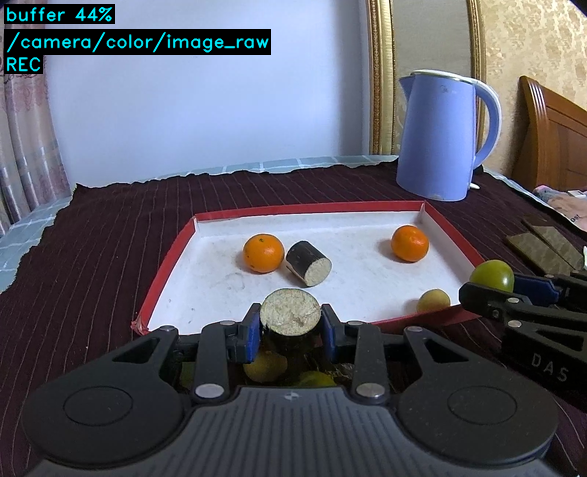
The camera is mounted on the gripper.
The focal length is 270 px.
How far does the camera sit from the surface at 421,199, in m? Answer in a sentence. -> The range from the camera to the surface at 421,199 is 0.447 meters.
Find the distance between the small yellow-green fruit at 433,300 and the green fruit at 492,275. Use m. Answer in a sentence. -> The actual distance between the small yellow-green fruit at 433,300 and the green fruit at 492,275 is close to 0.074 meters.
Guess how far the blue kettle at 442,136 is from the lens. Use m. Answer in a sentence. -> The blue kettle at 442,136 is at a depth of 0.396 meters.
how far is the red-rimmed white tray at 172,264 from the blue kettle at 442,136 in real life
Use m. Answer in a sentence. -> The red-rimmed white tray at 172,264 lies at a distance from the blue kettle at 442,136 of about 0.455 meters.
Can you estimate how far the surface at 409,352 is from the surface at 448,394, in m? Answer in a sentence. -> The distance of the surface at 448,394 from the surface at 409,352 is about 0.028 meters.
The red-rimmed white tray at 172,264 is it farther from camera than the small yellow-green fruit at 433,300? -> yes
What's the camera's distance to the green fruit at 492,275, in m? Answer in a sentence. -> The green fruit at 492,275 lies at roughly 0.143 meters from the camera.
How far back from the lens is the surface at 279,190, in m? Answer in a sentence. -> The depth of the surface at 279,190 is 0.491 meters.
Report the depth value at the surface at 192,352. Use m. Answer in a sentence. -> The z-distance from the camera to the surface at 192,352 is 0.091 meters.
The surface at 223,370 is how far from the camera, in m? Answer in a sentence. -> From the viewpoint of this photo, the surface at 223,370 is 0.071 meters away.
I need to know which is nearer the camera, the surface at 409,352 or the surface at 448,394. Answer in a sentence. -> Of the surface at 409,352 and the surface at 448,394, the camera is closer to the surface at 448,394.
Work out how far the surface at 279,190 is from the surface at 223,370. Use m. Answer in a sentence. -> The actual distance between the surface at 279,190 and the surface at 223,370 is close to 0.441 meters.
